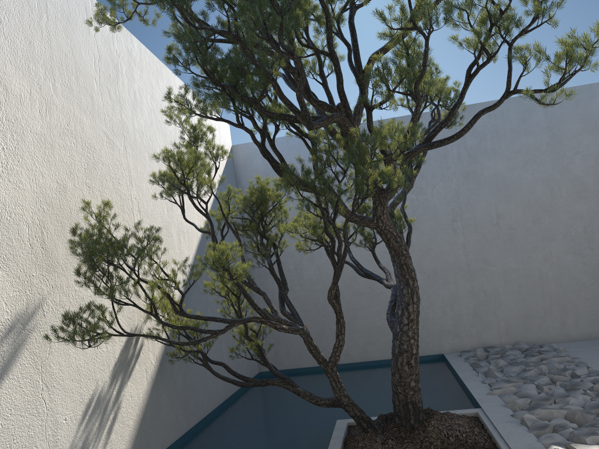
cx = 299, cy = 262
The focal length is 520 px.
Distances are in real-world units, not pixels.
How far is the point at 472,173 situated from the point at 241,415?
143 inches

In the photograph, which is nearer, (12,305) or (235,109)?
(12,305)

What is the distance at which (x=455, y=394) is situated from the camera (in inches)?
164

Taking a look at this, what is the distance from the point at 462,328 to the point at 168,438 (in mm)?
3571

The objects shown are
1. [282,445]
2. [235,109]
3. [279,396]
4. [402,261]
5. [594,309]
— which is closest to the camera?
[235,109]

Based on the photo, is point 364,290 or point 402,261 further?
point 364,290

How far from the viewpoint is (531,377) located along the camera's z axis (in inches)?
163

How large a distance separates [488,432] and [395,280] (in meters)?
2.92

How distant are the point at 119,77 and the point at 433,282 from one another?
390 cm

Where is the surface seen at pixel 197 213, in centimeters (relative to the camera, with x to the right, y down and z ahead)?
(-94, -44, 475)

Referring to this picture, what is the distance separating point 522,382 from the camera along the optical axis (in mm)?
4071

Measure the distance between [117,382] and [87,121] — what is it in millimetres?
1556

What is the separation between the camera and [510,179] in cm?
575

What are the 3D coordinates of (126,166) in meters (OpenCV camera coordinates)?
(-1.17, -0.64, 3.48)

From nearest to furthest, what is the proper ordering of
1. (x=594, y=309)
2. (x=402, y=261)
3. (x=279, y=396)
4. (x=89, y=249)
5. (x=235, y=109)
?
1. (x=89, y=249)
2. (x=235, y=109)
3. (x=402, y=261)
4. (x=279, y=396)
5. (x=594, y=309)

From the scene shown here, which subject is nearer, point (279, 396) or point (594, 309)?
point (279, 396)

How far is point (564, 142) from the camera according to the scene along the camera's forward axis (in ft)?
18.6

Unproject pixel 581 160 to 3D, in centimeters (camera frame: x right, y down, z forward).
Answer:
(307, -111, 564)

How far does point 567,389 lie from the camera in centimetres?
372

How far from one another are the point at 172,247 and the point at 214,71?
1.86m

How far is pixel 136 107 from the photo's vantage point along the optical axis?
377 centimetres

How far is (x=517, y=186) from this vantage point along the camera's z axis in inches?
226

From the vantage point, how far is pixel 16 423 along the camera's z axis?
219 cm
